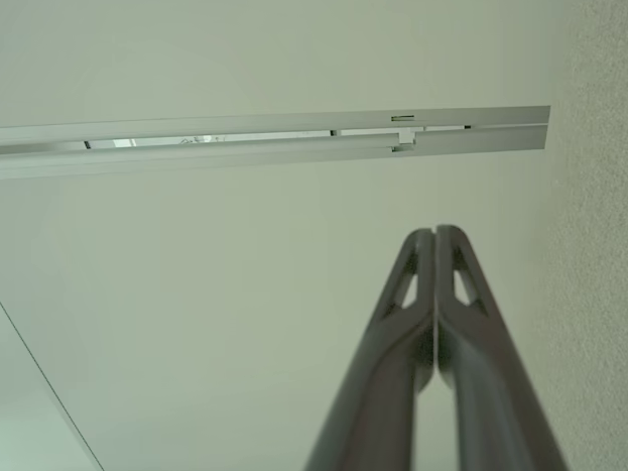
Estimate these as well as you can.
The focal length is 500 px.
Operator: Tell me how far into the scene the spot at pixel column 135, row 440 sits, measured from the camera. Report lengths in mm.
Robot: ~1214 millimeters
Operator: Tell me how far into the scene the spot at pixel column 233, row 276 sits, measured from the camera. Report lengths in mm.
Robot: ~931 millimeters
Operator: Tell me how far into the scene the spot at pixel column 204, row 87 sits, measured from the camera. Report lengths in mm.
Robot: ~767 millimeters
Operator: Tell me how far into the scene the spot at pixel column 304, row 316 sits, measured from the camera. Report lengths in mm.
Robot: ~967 millimeters
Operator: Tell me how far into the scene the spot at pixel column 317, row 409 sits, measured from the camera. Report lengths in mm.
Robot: ~1105 millimeters
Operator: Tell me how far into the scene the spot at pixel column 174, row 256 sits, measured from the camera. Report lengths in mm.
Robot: ~920 millimeters
